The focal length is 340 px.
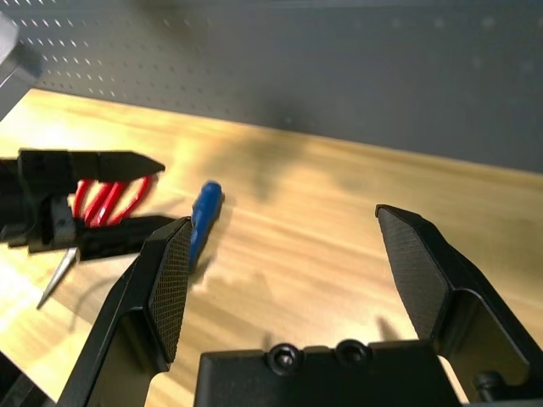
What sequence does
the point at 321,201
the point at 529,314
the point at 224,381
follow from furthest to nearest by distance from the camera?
the point at 321,201 → the point at 529,314 → the point at 224,381

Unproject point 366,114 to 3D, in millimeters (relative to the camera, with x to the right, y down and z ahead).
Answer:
(90, -81, 302)

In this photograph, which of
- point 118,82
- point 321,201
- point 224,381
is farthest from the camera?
point 118,82

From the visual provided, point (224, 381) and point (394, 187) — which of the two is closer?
point (224, 381)

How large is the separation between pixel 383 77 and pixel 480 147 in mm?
99

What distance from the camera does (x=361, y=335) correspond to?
228mm

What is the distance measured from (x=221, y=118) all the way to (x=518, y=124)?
11.36 inches

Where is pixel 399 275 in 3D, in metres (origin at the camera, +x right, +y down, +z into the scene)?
(0.044, 0.024, 0.111)

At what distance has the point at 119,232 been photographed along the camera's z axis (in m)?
0.228

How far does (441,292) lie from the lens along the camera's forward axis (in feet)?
0.270

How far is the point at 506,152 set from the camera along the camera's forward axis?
265mm

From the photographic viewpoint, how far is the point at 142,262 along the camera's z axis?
9.3cm

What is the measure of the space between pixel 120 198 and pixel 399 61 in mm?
301

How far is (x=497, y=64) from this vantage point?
0.727 feet

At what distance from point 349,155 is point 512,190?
13.3cm

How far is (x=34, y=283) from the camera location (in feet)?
1.087

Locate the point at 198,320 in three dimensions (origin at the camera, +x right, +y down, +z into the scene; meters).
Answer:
(-0.053, 0.093, 0.262)

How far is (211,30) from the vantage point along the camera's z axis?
0.307 meters

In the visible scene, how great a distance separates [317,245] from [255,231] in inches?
2.22

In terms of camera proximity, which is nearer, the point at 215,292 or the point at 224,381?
the point at 224,381

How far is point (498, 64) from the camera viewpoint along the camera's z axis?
221 mm

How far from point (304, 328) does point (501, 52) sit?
22.8 cm
